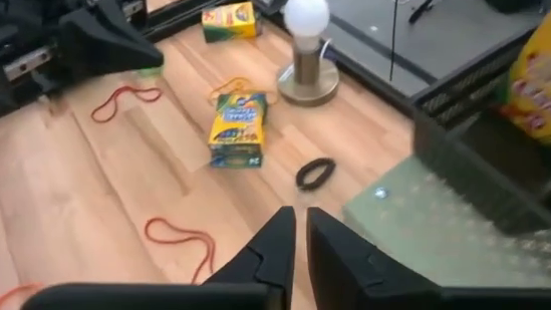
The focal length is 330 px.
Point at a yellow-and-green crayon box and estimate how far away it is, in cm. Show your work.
Location: (231, 22)
Edge pixels: (203, 26), (256, 18)
Span in pixels = √((256 − 203)² + (26 − 18)²) = 54 px
Physical span ≈ 9.9 cm
Distance = focal length × physical span ÷ span in pixels = 330 × 9.9 ÷ 54 = 60.5 cm
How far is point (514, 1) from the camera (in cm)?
184.3
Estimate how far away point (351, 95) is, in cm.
50.3
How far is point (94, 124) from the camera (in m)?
0.510
